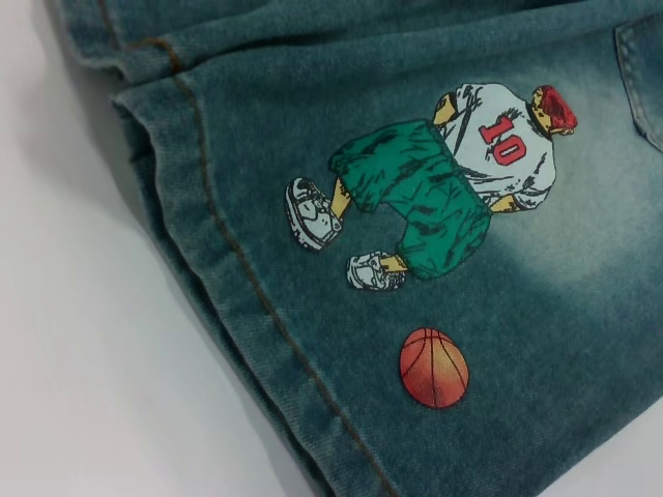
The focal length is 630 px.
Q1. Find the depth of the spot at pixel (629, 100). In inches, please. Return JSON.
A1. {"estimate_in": 12.9}

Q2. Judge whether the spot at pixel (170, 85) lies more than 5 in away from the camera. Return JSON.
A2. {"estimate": true}

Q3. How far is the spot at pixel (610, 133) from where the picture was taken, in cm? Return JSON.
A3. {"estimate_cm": 30.9}

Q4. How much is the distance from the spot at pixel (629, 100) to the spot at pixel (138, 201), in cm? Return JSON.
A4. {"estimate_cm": 26.0}

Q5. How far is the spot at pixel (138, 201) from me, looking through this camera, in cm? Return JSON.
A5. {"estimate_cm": 18.8}

